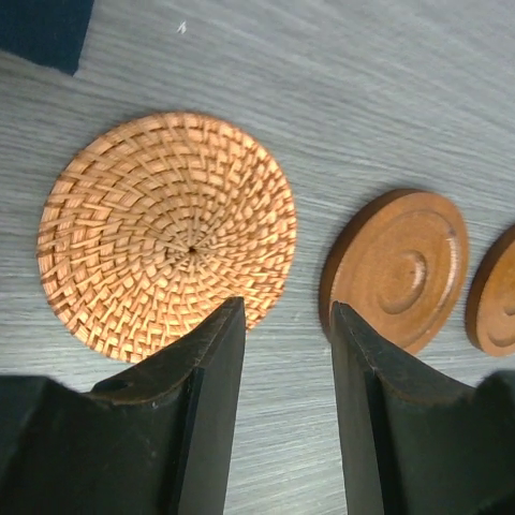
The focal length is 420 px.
Question: Determine whether the woven tan coaster @ (168, 220) is positioned to the right of the gripper in the frame. True or false?
Answer: false

Question: gripper pushed 5 centimetres where it points... still short of the woven tan coaster @ (168, 220)? True or false?
Answer: false

